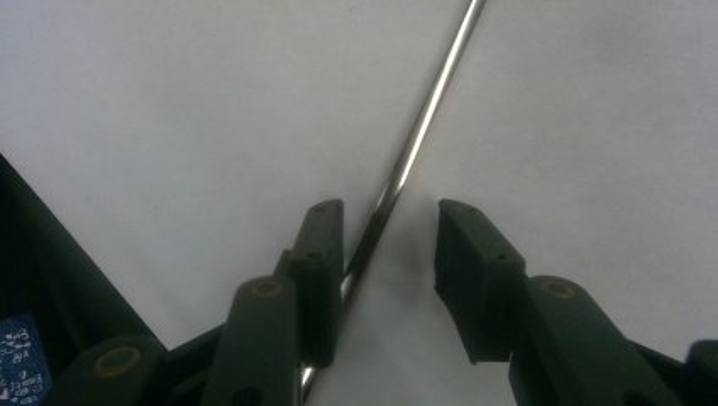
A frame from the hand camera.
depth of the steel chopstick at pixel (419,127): 11 centimetres.
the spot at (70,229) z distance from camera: 12 centimetres.
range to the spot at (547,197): 11 centimetres.
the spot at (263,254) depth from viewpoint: 12 centimetres.
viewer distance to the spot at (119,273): 12 centimetres.
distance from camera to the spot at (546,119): 11 centimetres.
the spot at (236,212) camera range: 12 centimetres.
